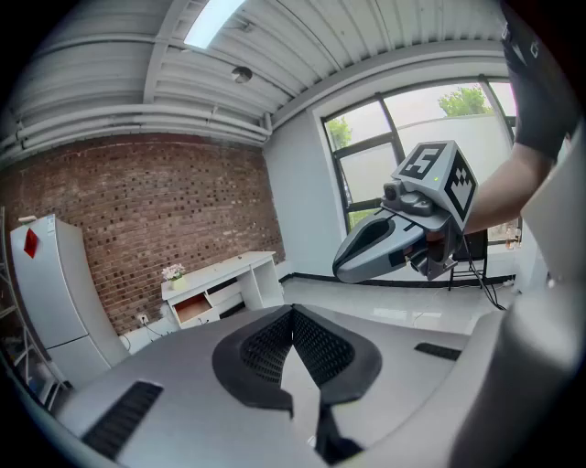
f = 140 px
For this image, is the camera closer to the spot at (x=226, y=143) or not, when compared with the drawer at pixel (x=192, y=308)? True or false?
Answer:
False
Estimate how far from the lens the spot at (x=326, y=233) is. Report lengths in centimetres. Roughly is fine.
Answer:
Somewhere near 208 centimetres.
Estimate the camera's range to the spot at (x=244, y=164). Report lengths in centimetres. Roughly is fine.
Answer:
Depth: 210 centimetres.
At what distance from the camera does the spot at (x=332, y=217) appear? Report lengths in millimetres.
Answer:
Its depth is about 1957 millimetres.
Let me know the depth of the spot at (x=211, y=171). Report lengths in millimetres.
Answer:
Around 1696 millimetres.
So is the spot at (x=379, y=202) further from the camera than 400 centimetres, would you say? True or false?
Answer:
False
